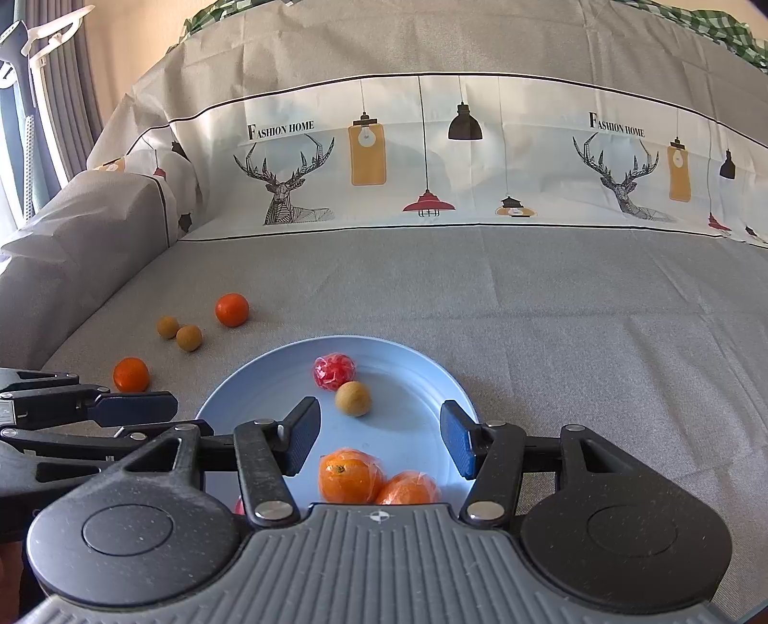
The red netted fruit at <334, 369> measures 3 centimetres across.
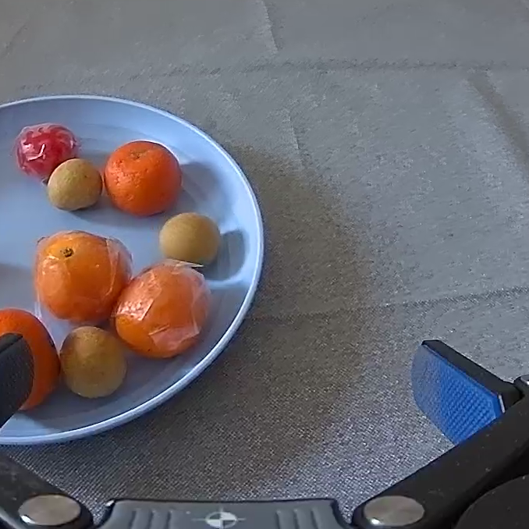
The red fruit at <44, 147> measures 3 centimetres across.
